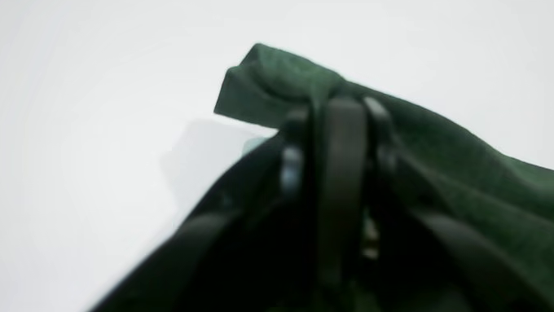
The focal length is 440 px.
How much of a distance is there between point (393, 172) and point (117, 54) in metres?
0.141

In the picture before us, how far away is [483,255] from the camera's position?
7.0cm

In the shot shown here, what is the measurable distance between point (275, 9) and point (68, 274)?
13.7 centimetres

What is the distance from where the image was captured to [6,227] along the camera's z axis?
0.538 ft

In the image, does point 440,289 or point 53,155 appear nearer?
point 440,289

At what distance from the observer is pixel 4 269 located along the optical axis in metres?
0.159

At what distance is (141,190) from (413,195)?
0.115 m

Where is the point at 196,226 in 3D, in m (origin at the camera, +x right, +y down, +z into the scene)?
(-0.014, 0.013, 0.081)

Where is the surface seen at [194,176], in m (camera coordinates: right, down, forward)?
(-0.031, 0.008, 0.175)

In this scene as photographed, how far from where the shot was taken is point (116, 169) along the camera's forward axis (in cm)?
17.5

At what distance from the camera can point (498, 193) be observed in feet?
0.523

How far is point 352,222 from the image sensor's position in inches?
3.88

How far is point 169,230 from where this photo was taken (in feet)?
0.547

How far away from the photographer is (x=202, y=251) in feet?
0.243

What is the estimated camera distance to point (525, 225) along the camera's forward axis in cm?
15.3

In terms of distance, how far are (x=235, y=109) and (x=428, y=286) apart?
0.120 metres

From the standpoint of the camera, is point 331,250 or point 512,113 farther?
point 512,113

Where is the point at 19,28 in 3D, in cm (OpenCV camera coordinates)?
(-10.2, -5.2, 19.4)

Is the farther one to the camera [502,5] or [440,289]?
[502,5]

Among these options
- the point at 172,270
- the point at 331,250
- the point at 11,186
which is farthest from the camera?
the point at 11,186

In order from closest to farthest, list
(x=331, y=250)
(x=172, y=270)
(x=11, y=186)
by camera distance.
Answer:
(x=172, y=270) < (x=331, y=250) < (x=11, y=186)

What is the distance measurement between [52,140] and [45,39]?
45mm

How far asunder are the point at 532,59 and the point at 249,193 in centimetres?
18.9
